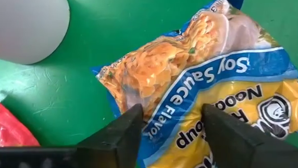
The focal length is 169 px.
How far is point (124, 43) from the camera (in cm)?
15.8
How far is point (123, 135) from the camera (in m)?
0.066
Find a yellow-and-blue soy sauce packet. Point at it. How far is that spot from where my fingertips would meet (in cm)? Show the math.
Where the fingertips would meet: at (173, 111), depth ≈ 11.0 cm
Yellow-and-blue soy sauce packet: at (208, 91), depth ≈ 10.0 cm
Forward = object depth - fingertip depth = 10.0 - 11.0 = -1.0 cm
Right of the fingertips ≈ 2.0 cm
Down from the fingertips ≈ -1.4 cm
Distance = √(forward² + right² + down²) = √((-1.0)² + 2.0² + (-1.4)²) = 2.6 cm
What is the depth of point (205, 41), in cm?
9.9
